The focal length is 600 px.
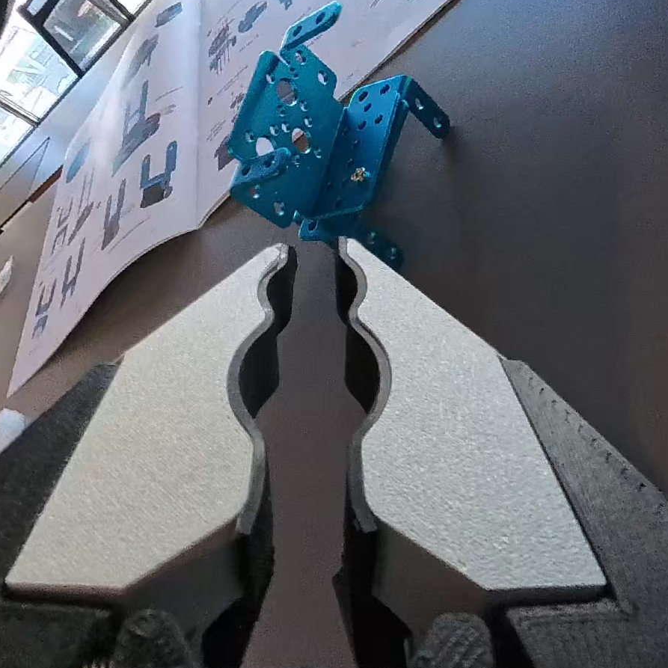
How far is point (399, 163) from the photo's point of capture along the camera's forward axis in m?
0.212

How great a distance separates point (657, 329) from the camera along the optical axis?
130 mm

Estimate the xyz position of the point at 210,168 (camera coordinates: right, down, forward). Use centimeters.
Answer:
(-6.6, -8.8, 31.3)

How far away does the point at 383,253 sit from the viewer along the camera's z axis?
0.605 ft

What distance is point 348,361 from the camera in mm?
110

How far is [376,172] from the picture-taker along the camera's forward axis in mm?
174

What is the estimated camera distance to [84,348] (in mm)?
344

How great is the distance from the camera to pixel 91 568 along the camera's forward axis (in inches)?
2.64

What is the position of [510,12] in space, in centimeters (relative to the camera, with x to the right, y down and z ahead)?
(6.0, -11.1, 20.3)

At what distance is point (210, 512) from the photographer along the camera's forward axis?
2.88 inches

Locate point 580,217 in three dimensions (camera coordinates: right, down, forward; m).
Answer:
(0.062, -0.030, 0.153)

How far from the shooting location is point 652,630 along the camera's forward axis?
6.3 centimetres
